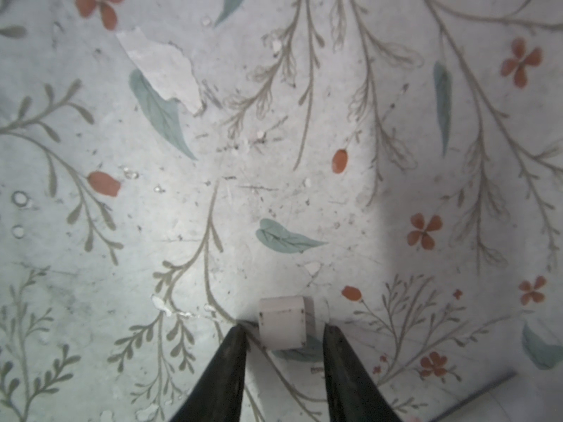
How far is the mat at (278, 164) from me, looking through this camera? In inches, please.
3.3 in

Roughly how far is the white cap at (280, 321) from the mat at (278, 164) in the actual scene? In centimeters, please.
5.6 cm

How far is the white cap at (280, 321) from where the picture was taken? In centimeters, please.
9.2 cm

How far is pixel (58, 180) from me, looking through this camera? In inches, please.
3.3 in

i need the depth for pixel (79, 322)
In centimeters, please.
9.6 cm

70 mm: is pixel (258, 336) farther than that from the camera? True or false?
True

